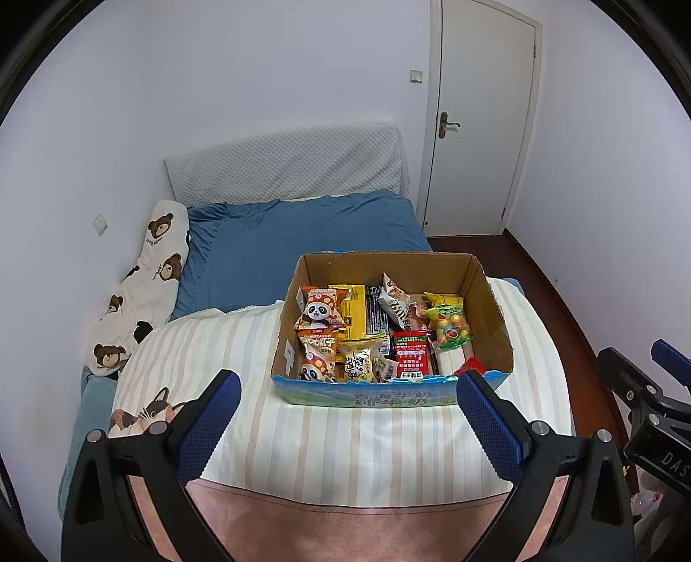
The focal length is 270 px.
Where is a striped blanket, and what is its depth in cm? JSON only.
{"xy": [392, 457], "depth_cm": 34.0}
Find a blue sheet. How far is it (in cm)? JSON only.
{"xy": [245, 250], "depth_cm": 124.3}
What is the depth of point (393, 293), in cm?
48.3
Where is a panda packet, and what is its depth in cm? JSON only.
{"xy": [322, 303], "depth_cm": 44.7}
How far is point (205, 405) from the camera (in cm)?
8.0
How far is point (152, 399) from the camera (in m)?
0.38
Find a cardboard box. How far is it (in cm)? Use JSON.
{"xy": [416, 272], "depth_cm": 50.3}
